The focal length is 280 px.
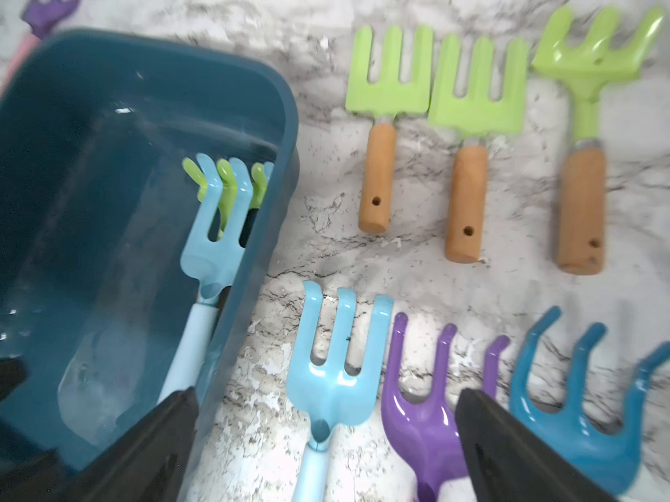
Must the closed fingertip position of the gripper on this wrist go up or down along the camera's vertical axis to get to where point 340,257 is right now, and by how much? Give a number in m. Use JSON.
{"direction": "up", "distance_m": 0.046}

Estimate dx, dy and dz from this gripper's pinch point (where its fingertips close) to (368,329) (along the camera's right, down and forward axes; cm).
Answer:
(2.9, 0.4, 11.7)

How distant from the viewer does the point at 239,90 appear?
0.21 m

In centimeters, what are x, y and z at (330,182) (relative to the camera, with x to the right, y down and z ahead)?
(-0.4, -5.5, 23.9)

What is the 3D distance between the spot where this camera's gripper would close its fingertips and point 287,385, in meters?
0.12

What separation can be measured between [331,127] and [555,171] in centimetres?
17.8

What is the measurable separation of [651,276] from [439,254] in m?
0.14

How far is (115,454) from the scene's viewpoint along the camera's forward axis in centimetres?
6.3

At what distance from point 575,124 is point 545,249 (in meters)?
0.09

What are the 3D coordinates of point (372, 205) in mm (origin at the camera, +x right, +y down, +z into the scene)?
(26, -30, 202)

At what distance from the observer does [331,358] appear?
0.21 meters

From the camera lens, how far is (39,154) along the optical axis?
20.9cm

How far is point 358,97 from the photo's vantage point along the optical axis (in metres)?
0.25

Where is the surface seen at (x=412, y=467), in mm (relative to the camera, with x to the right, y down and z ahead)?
(48, 128, 183)

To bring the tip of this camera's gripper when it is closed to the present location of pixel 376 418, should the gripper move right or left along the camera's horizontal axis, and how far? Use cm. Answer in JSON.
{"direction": "right", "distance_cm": 3.4}

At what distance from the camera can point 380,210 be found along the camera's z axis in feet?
0.66

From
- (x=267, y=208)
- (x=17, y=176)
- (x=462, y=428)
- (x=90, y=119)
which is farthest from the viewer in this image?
(x=90, y=119)

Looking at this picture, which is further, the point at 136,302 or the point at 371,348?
the point at 136,302

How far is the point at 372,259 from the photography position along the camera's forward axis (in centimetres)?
22.3

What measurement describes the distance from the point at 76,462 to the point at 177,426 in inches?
9.01

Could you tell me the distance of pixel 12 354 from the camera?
224 mm

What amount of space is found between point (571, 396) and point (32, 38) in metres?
0.59

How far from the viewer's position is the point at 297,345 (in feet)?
0.69

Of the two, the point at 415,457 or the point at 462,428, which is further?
the point at 415,457

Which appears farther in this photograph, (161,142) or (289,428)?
(161,142)

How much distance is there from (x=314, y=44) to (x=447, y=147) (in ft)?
0.52

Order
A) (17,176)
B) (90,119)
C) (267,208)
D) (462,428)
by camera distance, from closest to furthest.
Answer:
(462,428) → (267,208) → (17,176) → (90,119)
